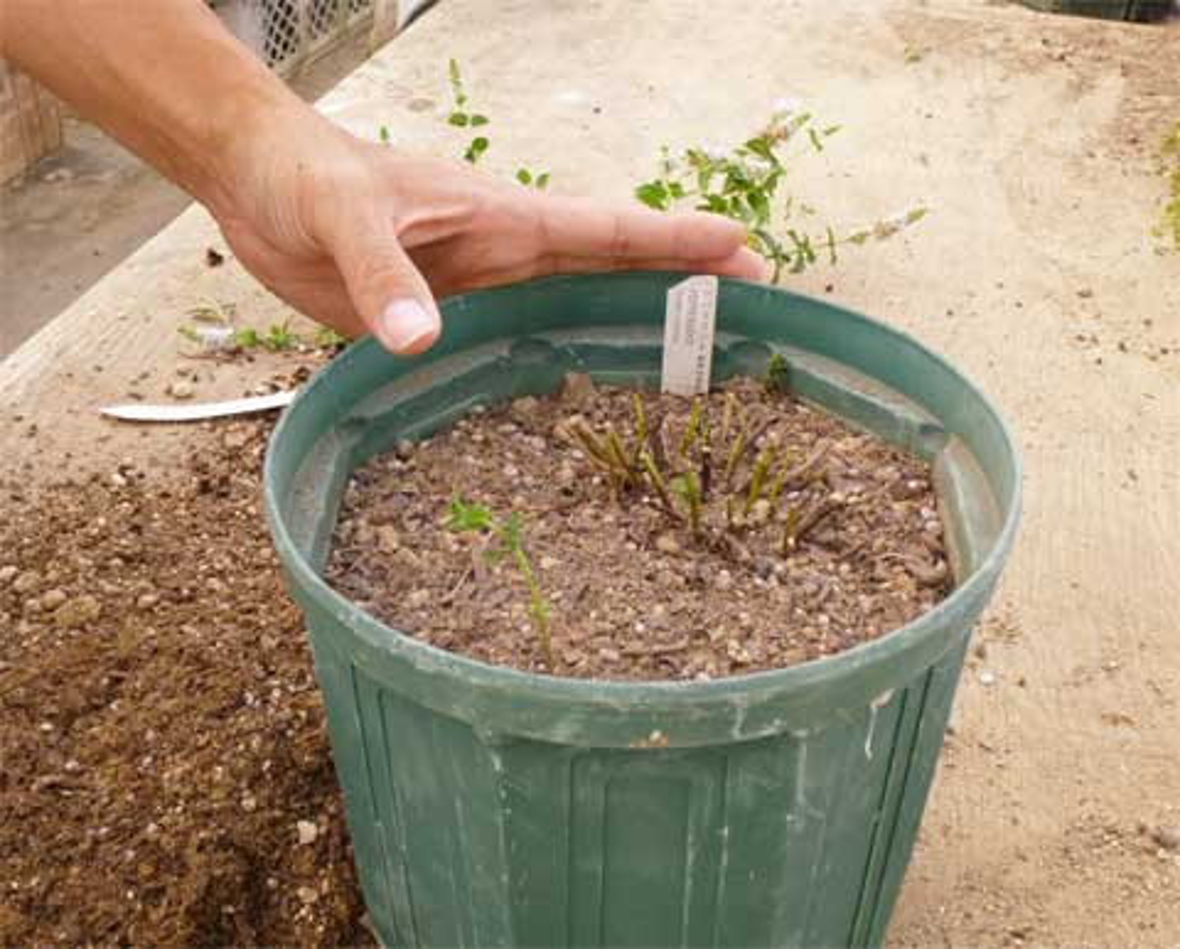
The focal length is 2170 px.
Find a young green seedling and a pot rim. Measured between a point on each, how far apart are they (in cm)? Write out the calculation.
Young green seedling: pixel (512, 551), depth ≈ 82.3 cm
Pot rim: pixel (640, 692), depth ≈ 70.4 cm
Gap across the image ≈ 6.2 cm
Depth gap = 82.3 − 70.4 = 11.9 cm
Total distance = √(gap across the image² + depth gap²) = √(6.2² + 11.9²) = 13.4 cm
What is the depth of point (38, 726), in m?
0.999
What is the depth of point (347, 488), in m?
0.860
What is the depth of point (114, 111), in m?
0.981
